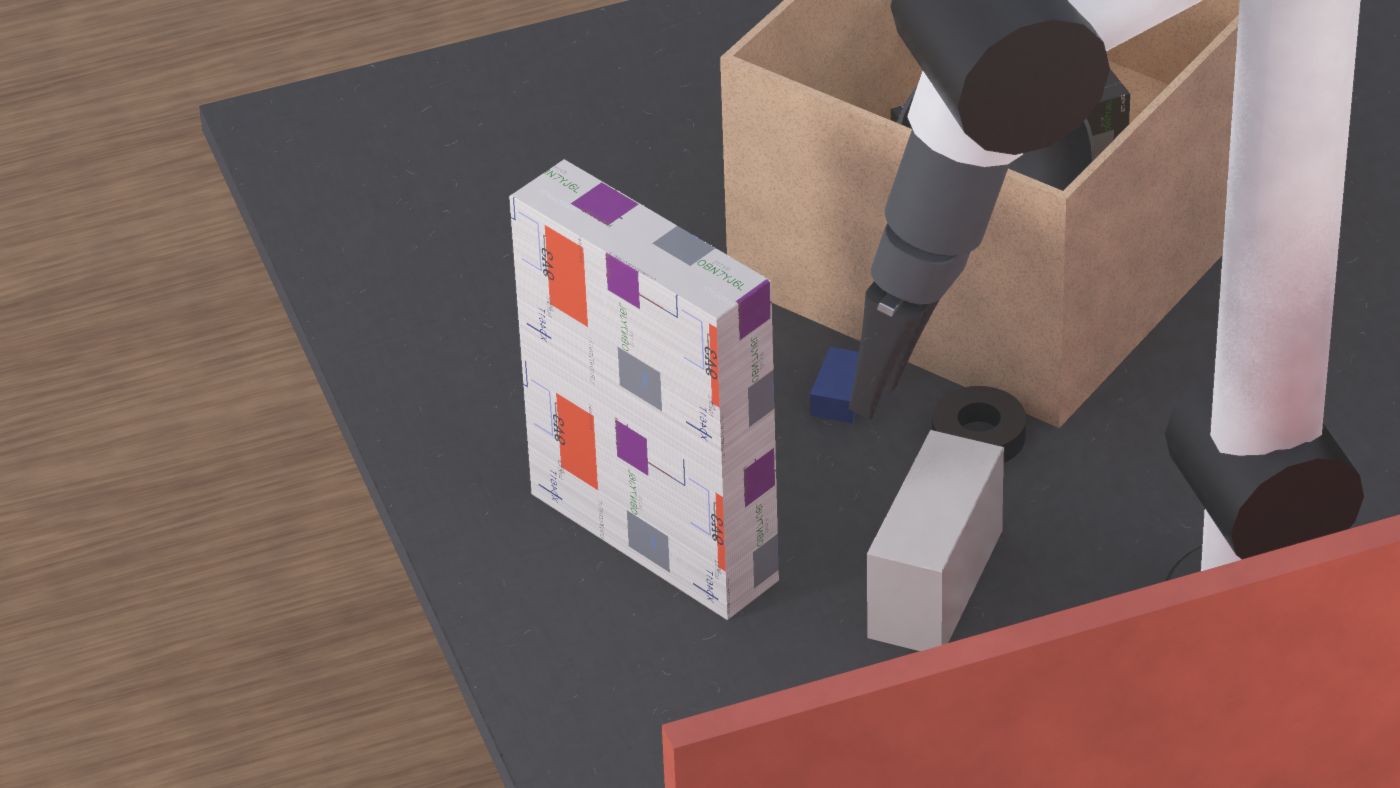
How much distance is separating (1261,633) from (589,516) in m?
0.744

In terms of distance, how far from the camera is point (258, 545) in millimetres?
4471

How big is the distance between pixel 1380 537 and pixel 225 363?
2.137 meters

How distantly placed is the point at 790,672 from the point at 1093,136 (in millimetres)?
573

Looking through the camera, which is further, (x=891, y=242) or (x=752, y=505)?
(x=752, y=505)

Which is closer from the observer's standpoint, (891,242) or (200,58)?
(891,242)

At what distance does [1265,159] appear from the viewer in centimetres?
293.7

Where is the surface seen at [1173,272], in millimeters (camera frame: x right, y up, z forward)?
(358, 92, 3501)

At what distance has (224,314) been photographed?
4.726m

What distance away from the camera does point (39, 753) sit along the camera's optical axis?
14.019 ft

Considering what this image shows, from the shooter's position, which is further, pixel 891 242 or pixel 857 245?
pixel 857 245

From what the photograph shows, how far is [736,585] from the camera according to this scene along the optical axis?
3.276 metres

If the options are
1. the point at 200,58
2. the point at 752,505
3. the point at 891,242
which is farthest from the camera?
the point at 200,58

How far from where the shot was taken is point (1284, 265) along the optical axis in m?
2.990

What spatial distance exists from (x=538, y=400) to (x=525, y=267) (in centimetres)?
12.3

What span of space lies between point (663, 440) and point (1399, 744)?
620mm

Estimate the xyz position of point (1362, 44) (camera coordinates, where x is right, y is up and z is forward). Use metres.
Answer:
(0.539, 0.284, 3.760)

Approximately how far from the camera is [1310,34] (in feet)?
9.400

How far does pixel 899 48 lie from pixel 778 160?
0.794 feet

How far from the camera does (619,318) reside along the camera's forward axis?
3.184 m

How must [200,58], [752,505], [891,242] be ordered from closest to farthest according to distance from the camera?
[891,242] → [752,505] → [200,58]

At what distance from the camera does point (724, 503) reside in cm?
321.3

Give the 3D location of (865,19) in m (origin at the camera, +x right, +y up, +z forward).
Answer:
(0.128, 0.289, 3.574)
